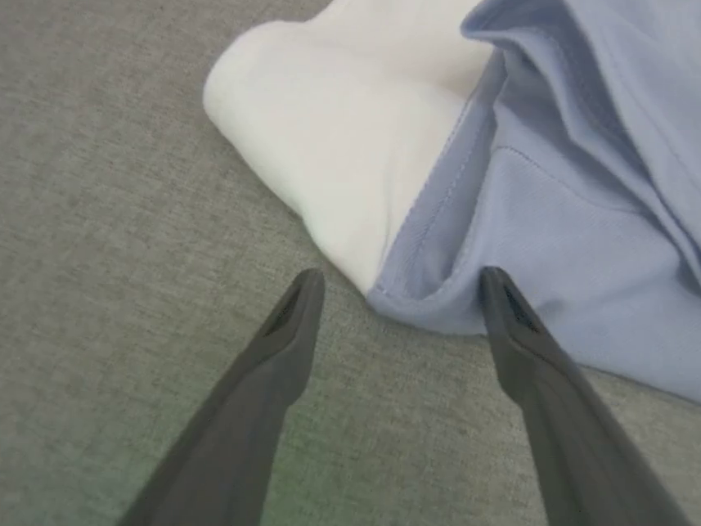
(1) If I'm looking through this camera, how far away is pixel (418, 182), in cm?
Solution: About 12.4 cm
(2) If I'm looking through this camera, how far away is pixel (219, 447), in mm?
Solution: About 63 mm
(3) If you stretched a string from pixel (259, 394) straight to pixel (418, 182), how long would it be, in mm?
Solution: About 80 mm
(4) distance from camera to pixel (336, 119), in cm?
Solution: About 13.0 cm
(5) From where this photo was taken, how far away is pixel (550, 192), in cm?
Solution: About 11.4 cm
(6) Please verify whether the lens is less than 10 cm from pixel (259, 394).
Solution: Yes
